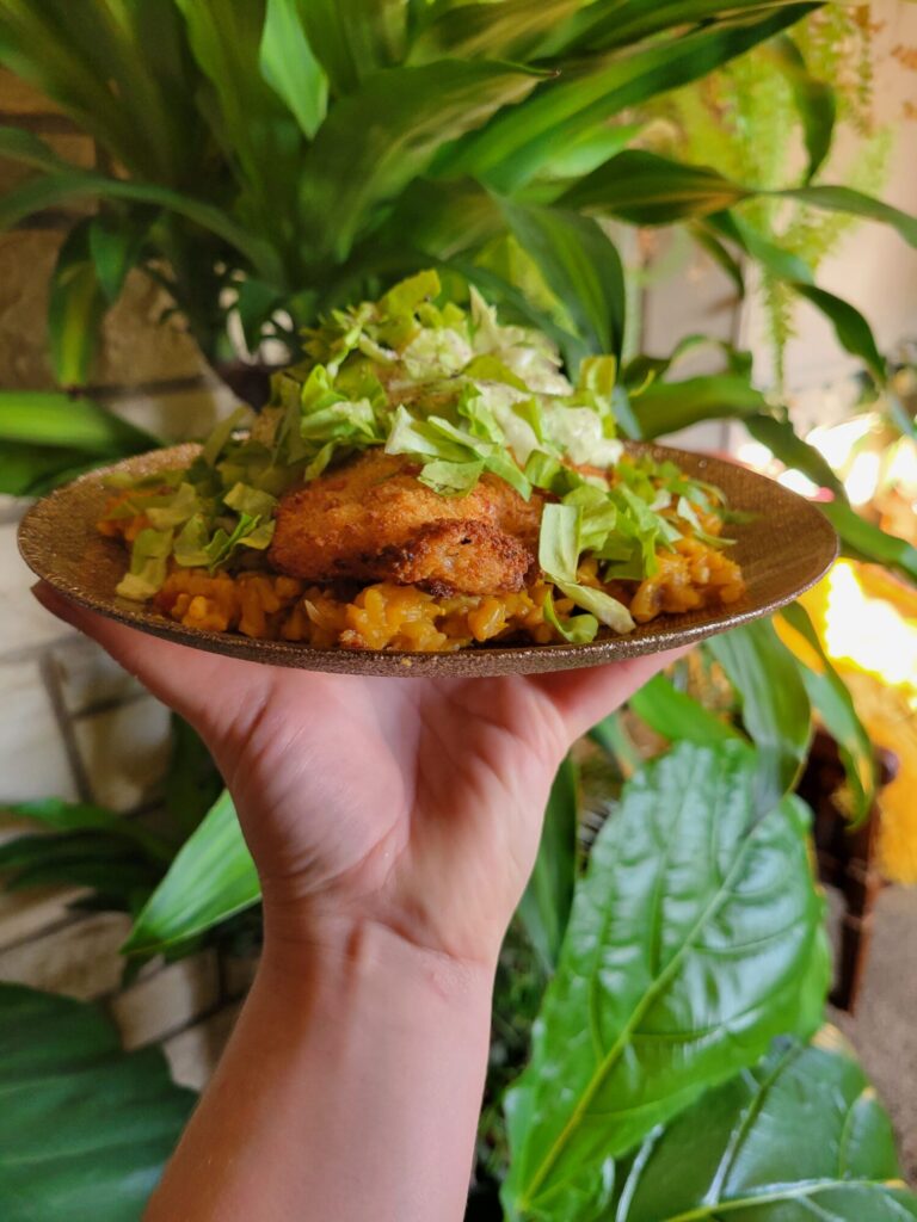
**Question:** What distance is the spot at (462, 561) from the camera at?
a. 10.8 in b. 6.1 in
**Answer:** a.

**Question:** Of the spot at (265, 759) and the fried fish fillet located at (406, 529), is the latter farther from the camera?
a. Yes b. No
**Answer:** b.

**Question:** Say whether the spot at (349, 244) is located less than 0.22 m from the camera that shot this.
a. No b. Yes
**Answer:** a.

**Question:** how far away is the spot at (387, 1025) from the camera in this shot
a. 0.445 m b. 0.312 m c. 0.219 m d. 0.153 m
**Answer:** b.

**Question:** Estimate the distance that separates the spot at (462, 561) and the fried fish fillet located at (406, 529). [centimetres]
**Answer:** 1.8 cm

